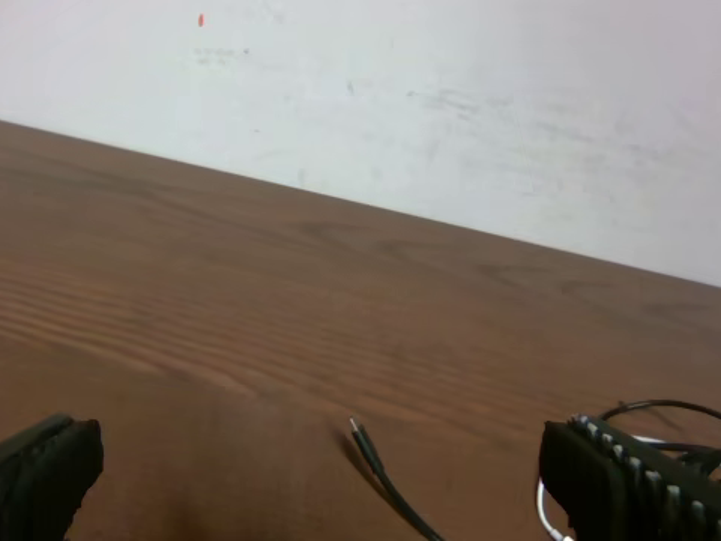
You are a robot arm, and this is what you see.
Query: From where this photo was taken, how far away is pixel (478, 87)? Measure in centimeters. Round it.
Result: 53 cm
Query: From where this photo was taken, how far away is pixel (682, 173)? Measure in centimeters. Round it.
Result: 57 cm
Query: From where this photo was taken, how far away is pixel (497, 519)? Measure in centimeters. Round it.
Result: 28 cm
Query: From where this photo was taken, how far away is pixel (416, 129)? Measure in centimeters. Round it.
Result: 56 cm
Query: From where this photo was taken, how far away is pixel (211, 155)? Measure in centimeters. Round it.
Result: 58 cm
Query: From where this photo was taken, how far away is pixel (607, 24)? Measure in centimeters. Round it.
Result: 50 cm
